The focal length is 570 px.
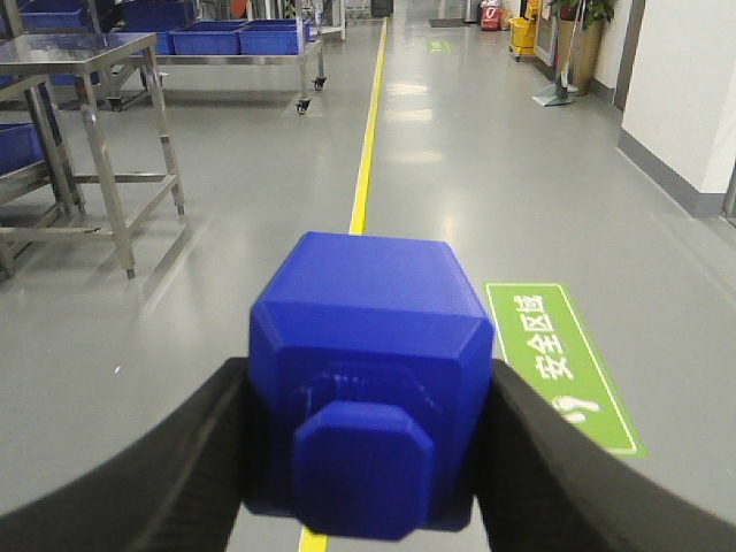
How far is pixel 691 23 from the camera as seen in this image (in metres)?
2.479

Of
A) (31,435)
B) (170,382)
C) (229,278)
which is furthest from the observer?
(229,278)

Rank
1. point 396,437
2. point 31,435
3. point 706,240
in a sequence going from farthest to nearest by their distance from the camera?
point 706,240 > point 31,435 > point 396,437

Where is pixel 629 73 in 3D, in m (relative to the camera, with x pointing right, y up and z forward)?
(1.698, 1.203, 3.754)

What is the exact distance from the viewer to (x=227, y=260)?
87.38 inches

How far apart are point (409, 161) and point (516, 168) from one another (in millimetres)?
577

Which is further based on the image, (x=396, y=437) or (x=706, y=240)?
(x=706, y=240)

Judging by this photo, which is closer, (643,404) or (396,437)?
(396,437)

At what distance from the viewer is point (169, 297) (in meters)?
1.997

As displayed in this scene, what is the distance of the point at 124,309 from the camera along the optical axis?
6.333 ft

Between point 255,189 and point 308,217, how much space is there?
0.468 m

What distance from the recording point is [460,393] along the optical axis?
0.325 feet

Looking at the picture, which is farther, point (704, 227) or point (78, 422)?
point (704, 227)

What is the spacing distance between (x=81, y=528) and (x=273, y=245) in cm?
228.3

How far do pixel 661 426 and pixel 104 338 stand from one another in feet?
5.283

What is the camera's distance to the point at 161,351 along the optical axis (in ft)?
5.675

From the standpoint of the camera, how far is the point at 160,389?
1.583 meters

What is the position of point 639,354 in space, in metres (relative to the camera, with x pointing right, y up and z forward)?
(0.792, -0.288, 1.683)

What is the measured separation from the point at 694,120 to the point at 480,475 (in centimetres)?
279.6

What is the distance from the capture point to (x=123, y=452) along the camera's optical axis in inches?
3.44

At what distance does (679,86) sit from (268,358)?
296.5 centimetres

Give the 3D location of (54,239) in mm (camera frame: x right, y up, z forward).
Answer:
(-1139, 62, 2074)

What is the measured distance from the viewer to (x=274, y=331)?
10.2cm
